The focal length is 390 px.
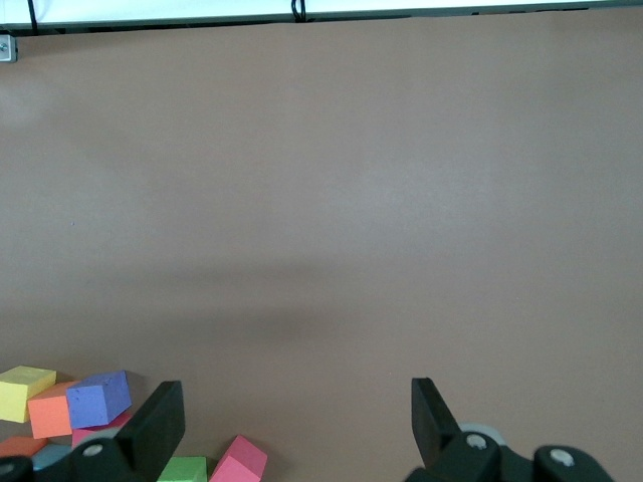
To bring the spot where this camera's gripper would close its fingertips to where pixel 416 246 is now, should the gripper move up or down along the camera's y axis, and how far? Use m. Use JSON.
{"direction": "up", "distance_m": 0.054}

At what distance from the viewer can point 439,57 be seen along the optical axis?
589 millimetres

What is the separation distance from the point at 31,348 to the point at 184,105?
475mm

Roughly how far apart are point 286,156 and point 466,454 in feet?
1.804

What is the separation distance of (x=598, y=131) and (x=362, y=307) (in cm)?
44.5

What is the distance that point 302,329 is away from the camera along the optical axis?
0.615m

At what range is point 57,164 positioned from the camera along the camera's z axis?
0.627 metres

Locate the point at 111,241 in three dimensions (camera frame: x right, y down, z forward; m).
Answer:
(-0.345, -0.002, 0.627)

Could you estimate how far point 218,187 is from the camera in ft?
2.016

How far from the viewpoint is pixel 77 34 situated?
61.6cm

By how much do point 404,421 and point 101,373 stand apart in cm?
49.8

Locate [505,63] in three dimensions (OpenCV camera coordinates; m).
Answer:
(0.276, -0.271, 0.583)

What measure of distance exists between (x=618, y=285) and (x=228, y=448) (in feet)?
2.176

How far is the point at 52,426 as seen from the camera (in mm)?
571

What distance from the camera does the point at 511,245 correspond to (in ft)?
1.945

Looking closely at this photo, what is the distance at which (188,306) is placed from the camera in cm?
62.3

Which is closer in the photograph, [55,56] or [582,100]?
[582,100]

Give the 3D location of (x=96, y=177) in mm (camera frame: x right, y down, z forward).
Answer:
(-367, -106, 625)

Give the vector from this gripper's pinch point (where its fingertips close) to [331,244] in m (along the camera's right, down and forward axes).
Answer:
(0.022, -0.057, 0.444)

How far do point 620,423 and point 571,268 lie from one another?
0.253 meters

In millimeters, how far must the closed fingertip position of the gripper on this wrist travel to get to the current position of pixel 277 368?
481

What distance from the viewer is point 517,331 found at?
1.963 feet

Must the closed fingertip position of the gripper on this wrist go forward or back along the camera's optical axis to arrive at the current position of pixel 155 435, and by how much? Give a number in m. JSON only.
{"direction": "back", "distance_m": 0.041}
